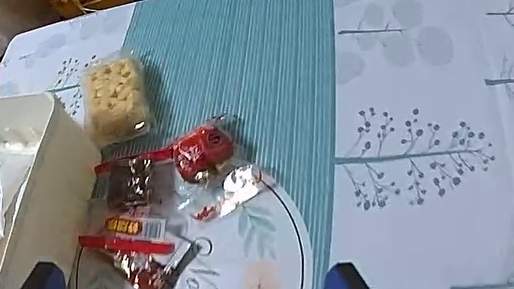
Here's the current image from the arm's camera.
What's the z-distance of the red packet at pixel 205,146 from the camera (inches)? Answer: 13.0 inches
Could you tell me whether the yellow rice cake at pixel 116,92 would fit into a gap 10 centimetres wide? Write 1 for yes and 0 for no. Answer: 1
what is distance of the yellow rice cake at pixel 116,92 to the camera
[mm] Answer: 401 millimetres
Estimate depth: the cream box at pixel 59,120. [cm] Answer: 33.7 centimetres
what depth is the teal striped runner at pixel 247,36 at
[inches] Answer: 16.0 inches
